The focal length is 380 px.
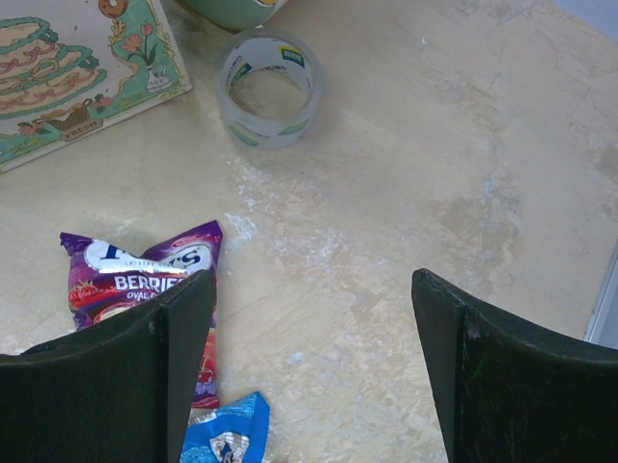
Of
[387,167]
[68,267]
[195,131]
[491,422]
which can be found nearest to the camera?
[491,422]

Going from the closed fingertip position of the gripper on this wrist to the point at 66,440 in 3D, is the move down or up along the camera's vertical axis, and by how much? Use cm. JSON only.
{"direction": "down", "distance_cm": 2.0}

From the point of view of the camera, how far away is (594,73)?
1.427 feet

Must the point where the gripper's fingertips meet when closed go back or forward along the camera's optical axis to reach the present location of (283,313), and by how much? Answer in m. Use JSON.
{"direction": "forward", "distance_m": 0.187}

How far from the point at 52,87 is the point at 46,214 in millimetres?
113

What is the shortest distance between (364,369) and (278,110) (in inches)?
10.12

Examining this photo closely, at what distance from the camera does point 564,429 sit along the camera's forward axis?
0.203ft

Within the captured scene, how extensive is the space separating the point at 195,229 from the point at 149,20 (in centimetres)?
16.0

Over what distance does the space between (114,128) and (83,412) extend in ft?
1.105

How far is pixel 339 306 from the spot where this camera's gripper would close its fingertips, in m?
0.202

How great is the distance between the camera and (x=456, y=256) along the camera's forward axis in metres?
0.370

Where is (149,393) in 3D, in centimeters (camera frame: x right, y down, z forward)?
(-4.0, 3.8, 9.1)

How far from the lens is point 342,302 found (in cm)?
34.6

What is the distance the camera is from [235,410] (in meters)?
0.298

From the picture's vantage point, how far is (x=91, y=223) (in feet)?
1.068

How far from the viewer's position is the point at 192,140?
0.351 meters

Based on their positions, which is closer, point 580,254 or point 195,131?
point 195,131

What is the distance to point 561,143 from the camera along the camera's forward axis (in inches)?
16.21

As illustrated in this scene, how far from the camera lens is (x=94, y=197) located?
33.0 centimetres

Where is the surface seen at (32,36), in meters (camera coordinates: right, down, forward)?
(-0.168, -0.119, 0.222)

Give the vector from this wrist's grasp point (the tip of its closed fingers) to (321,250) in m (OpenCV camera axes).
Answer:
(0.006, -0.003, 0.202)

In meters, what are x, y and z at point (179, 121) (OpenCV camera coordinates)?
(-0.127, -0.108, 0.352)

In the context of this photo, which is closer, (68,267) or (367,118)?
(68,267)

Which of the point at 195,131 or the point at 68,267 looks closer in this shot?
the point at 68,267

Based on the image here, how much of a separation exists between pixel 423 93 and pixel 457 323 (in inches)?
13.79

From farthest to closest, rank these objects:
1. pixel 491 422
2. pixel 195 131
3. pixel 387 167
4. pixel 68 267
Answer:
pixel 387 167 → pixel 195 131 → pixel 68 267 → pixel 491 422

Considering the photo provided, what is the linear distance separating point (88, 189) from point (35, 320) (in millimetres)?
117
